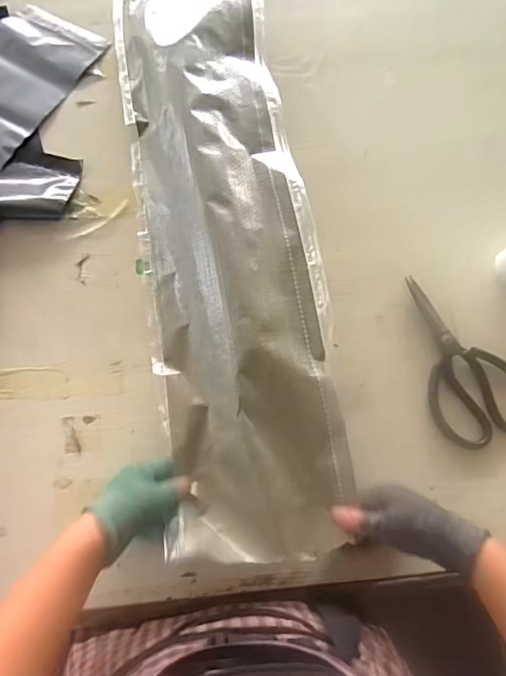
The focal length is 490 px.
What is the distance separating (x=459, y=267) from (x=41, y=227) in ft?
1.800

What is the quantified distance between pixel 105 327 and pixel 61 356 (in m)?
0.063

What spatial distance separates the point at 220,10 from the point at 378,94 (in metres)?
0.259

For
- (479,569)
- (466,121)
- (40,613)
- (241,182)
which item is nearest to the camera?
(40,613)

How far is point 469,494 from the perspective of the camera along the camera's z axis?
1.845ft

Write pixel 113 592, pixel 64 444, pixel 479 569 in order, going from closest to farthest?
pixel 479 569
pixel 113 592
pixel 64 444

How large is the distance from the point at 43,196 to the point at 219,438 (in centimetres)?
39.3

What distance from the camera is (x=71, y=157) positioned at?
681mm

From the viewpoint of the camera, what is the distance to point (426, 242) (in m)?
0.683

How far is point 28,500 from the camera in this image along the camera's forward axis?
0.520m

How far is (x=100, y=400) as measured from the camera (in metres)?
0.559

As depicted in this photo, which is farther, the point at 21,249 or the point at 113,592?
the point at 21,249

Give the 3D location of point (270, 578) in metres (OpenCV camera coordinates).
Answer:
(0.018, 0.258, 0.507)

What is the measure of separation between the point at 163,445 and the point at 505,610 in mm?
350

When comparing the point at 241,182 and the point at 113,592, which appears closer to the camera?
the point at 113,592

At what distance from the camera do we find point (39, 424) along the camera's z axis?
0.544 m

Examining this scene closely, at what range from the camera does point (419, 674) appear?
0.648m

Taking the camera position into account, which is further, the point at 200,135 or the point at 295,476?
the point at 200,135

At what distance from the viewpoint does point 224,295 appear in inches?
21.33

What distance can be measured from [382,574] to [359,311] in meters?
0.307

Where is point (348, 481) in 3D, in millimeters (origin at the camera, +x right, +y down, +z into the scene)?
(97, 149, 501)

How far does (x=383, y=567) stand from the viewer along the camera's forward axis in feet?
1.677

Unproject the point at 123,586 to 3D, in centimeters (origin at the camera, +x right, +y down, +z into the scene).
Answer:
(-13.8, 26.5, 49.1)
